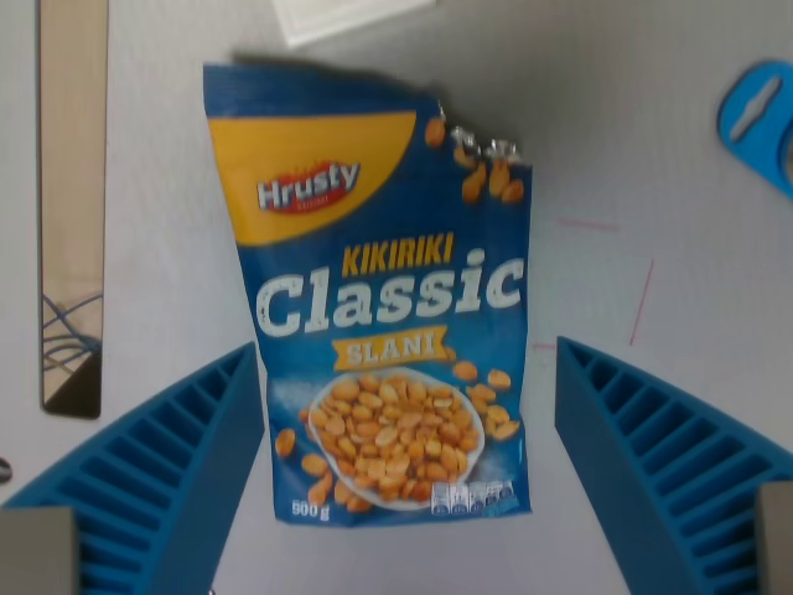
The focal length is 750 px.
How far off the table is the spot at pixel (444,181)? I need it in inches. 1.5
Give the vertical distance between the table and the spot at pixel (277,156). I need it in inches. 1.4
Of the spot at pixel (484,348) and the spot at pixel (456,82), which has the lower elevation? spot at pixel (456,82)
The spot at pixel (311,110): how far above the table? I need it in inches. 1.4
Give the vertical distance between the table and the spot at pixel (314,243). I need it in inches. 1.3
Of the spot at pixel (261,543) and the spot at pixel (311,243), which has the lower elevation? spot at pixel (261,543)
